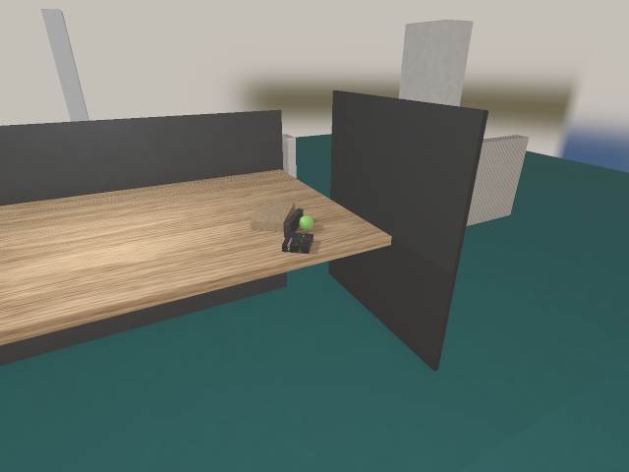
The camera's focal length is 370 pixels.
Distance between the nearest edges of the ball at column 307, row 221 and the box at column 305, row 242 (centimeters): 5
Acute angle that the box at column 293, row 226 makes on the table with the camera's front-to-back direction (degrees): 16
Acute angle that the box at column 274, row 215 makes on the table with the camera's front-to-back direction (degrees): 8
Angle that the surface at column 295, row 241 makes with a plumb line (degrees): 88
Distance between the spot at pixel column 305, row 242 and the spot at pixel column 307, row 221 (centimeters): 12
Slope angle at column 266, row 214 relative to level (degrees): 0
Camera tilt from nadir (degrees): 65
